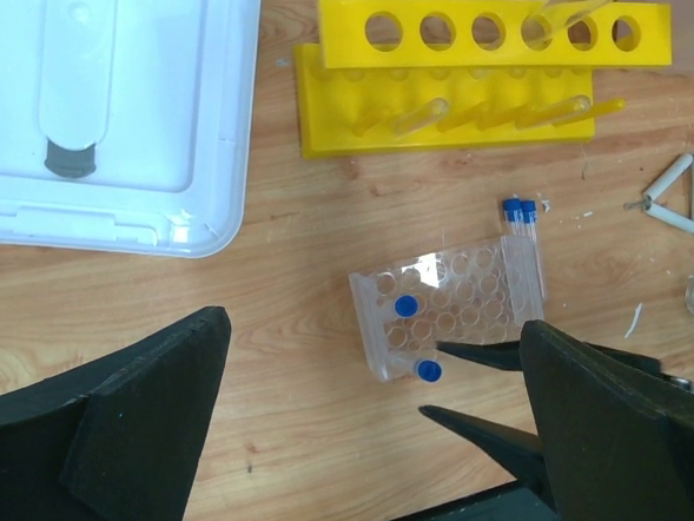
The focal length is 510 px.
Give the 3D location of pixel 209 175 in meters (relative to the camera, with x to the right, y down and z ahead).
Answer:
(-0.091, -0.057, 0.343)

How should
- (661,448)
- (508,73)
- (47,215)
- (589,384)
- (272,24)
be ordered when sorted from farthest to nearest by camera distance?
(508,73) → (272,24) → (47,215) → (589,384) → (661,448)

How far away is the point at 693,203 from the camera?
0.430 meters

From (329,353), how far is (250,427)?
3.05 inches

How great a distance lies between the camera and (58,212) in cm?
33.0

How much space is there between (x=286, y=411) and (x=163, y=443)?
10.94 inches

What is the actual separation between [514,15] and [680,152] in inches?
9.62

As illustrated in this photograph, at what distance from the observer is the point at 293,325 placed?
0.373 metres

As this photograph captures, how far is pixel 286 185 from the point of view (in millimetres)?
364

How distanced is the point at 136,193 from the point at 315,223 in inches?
4.73

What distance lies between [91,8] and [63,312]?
0.195m

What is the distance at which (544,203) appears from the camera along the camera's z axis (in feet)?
1.332

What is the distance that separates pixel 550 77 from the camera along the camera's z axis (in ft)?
1.254

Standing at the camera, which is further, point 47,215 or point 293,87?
point 293,87

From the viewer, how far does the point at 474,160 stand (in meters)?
0.391

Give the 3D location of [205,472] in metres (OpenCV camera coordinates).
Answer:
(-0.101, 0.151, 0.368)

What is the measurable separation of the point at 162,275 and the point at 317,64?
179 mm

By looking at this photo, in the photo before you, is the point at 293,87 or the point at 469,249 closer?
the point at 293,87

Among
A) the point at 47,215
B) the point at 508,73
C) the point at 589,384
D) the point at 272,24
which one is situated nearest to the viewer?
the point at 589,384

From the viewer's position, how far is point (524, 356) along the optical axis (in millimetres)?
142

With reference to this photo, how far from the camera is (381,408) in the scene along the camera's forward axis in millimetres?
392

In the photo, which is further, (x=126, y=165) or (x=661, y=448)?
(x=126, y=165)

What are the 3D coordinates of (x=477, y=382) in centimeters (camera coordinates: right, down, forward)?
(10.6, 9.9, 40.7)
